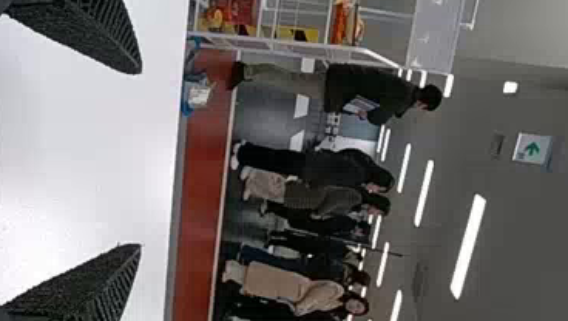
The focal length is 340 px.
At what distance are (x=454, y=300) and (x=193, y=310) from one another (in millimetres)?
3107

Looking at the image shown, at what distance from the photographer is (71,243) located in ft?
1.099

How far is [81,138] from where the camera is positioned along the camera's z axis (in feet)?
1.061

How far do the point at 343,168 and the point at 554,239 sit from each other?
5.633 ft

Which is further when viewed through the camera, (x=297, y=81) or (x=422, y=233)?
(x=422, y=233)

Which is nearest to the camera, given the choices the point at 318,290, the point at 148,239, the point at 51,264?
the point at 51,264

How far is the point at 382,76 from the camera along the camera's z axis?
270.9 cm

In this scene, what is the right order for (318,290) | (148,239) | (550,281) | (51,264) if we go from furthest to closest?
(318,290)
(550,281)
(148,239)
(51,264)

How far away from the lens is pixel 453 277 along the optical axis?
4225mm

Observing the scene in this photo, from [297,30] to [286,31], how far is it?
2.68 inches

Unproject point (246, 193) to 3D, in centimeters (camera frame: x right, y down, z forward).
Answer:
(-45.0, 39.2, 395.0)

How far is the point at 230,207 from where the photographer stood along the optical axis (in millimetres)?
3647

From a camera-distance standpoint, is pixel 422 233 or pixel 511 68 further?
pixel 422 233

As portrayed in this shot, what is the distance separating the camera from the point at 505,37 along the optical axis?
1816 millimetres

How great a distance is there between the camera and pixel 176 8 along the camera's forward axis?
1.470 ft

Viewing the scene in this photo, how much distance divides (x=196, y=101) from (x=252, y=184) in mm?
1878

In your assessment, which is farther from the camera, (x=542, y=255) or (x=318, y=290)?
(x=318, y=290)

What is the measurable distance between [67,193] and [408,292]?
21.472 ft

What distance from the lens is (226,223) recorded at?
3.577 m

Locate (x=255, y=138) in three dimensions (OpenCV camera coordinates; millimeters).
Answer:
(-359, -279, 4164)

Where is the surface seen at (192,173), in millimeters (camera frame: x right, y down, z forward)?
(-718, 102, 2591)

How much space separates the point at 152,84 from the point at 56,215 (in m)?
0.194

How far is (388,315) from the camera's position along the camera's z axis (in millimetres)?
6851
